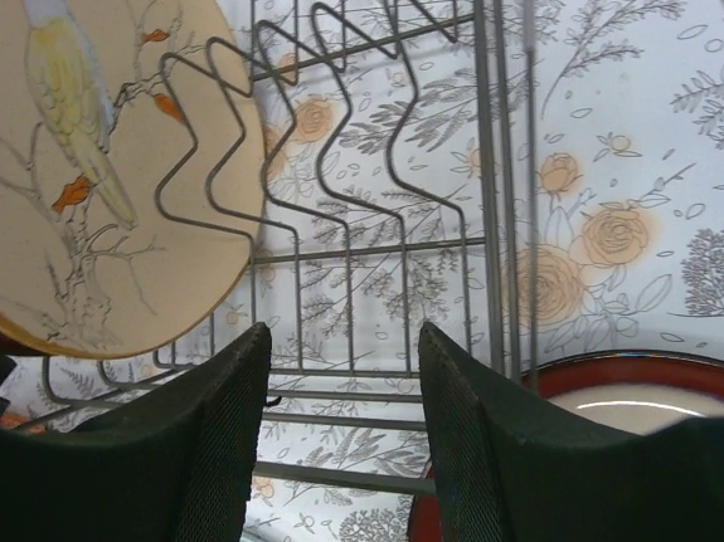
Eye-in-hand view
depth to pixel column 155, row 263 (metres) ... 0.23
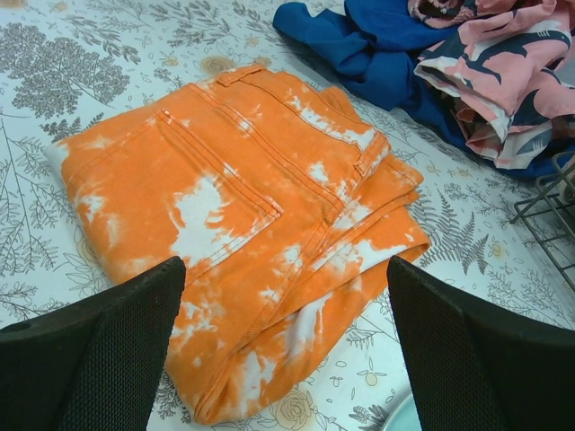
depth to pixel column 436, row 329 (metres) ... 0.10
